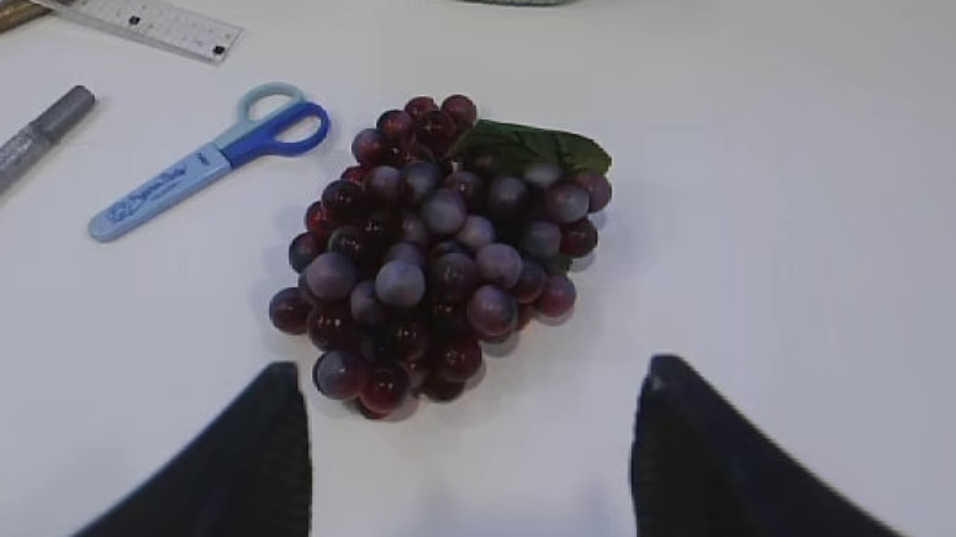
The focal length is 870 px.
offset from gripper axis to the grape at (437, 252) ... left 0.008 metres / down 0.086 metres
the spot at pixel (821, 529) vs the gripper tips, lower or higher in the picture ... lower
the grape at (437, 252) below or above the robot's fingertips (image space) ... above
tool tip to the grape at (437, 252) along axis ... 0.201 metres
